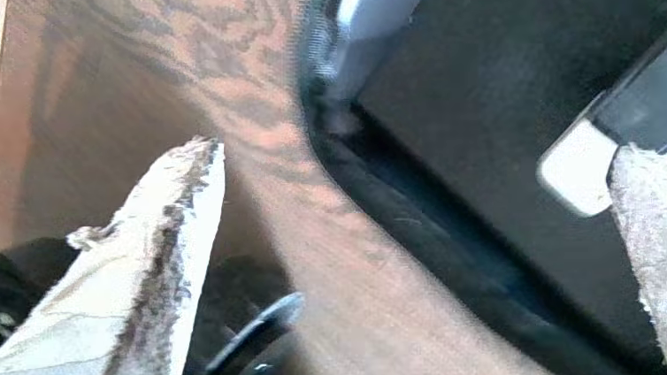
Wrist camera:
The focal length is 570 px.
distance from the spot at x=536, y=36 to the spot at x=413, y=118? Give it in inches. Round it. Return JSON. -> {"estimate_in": 3}
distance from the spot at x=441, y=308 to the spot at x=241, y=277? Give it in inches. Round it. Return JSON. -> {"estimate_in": 7}
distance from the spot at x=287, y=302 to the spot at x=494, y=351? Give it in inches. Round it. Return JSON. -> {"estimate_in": 6}
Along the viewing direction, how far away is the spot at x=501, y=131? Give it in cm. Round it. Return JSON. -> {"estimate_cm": 32}
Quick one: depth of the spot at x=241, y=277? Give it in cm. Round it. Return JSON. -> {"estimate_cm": 46}
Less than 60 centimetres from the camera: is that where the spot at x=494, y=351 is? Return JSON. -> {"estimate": true}
